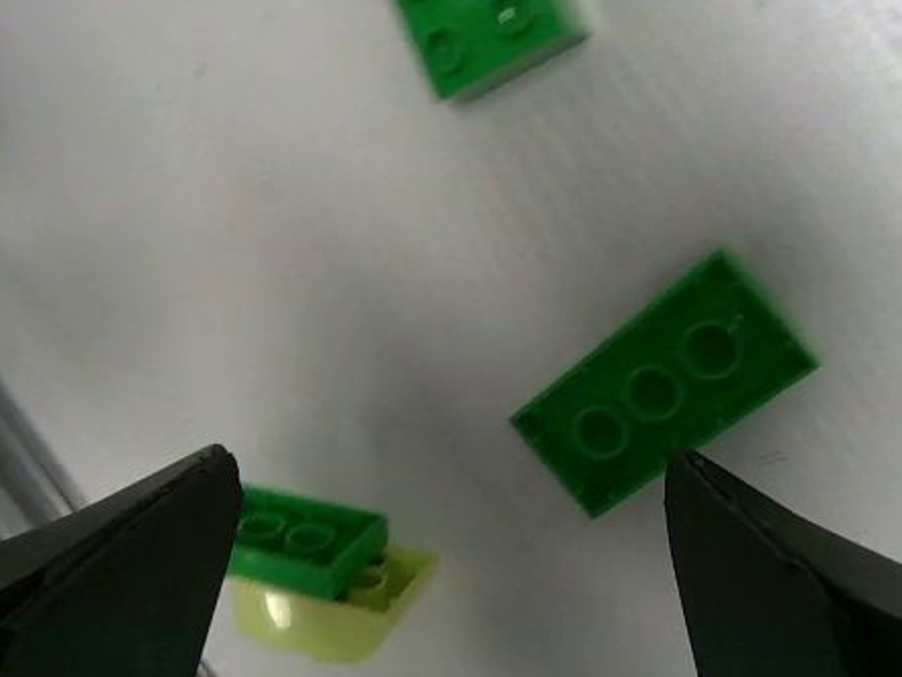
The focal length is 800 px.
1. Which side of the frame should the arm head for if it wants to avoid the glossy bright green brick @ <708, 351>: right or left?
Left.
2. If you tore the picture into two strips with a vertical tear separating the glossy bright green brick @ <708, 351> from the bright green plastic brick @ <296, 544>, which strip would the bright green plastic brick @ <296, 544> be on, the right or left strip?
Left.
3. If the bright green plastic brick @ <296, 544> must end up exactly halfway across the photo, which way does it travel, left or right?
Right.
